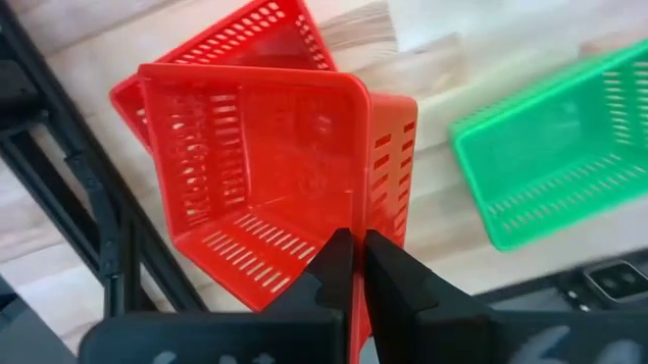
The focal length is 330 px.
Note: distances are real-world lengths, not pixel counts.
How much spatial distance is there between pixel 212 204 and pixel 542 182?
29.3 centimetres

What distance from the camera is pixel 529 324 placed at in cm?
3.5

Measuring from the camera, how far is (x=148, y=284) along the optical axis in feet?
1.15

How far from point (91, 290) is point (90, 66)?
0.24 metres

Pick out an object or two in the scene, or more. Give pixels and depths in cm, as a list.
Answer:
- red basket [253,182]: 19.9 cm

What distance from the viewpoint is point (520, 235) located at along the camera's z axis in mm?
268

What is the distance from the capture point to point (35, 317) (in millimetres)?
376

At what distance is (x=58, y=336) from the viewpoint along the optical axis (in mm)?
386

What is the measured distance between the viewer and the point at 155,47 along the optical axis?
276 mm

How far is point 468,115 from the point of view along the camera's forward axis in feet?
0.96

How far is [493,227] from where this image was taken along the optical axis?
0.27 meters

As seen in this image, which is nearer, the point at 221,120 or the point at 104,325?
the point at 104,325

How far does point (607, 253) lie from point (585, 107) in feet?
0.60

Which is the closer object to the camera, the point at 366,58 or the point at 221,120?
the point at 221,120

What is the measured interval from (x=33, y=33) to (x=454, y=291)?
1.190 feet

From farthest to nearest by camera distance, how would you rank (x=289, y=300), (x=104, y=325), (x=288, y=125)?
(x=288, y=125)
(x=289, y=300)
(x=104, y=325)

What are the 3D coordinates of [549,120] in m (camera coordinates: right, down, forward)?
(0.204, -0.055, 0.294)

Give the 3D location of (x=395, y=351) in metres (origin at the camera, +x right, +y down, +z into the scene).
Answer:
(0.015, 0.036, 0.069)
